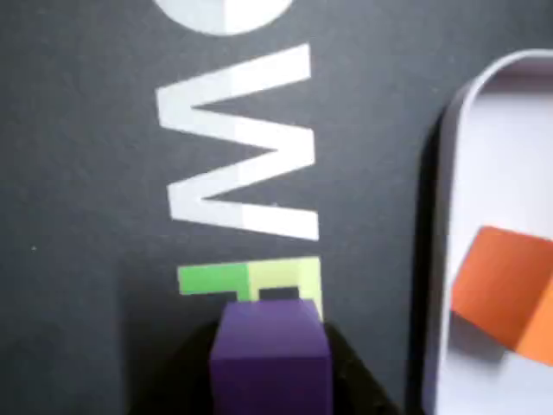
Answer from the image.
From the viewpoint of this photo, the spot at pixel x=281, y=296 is 8.8 cm away.
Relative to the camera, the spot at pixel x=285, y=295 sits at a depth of 8.8 cm.
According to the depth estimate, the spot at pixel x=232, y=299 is 8.8 cm from the camera.
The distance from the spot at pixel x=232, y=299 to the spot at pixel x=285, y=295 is 1.5 cm.
